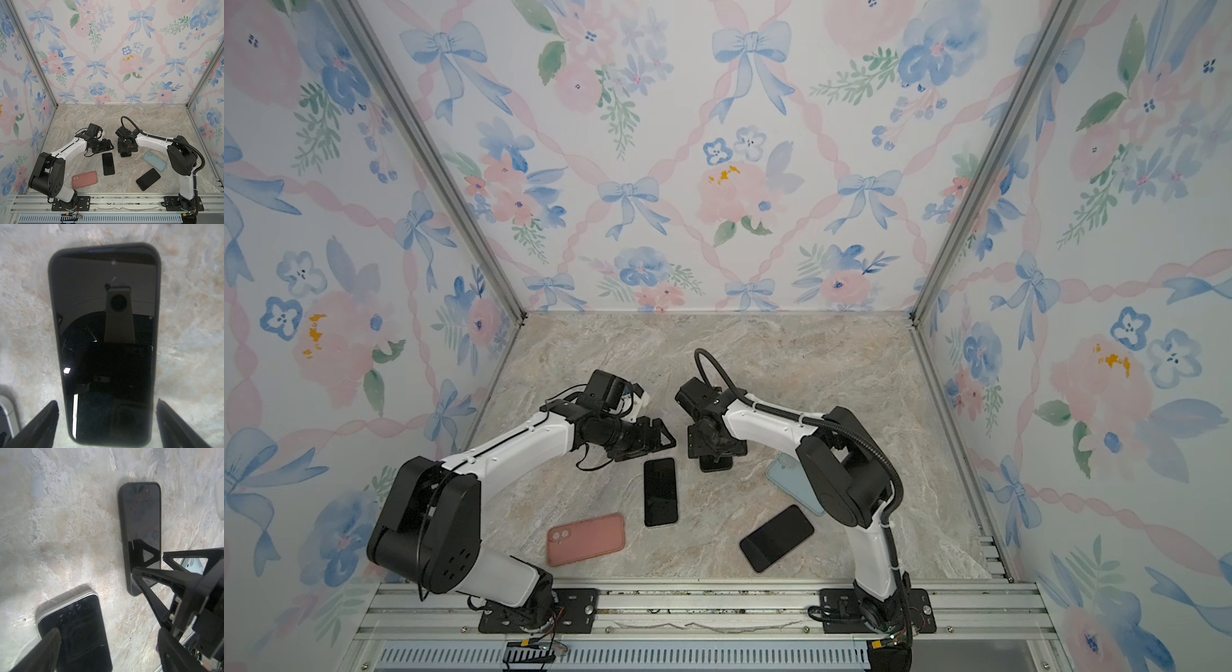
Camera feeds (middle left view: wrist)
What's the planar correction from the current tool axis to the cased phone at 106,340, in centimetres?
0.0 cm right and 4.1 cm up.
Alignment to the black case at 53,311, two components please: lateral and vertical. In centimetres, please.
Adjust 4.1 cm left and 5.9 cm up.
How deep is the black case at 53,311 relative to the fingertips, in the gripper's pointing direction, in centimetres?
About 3.5 cm.
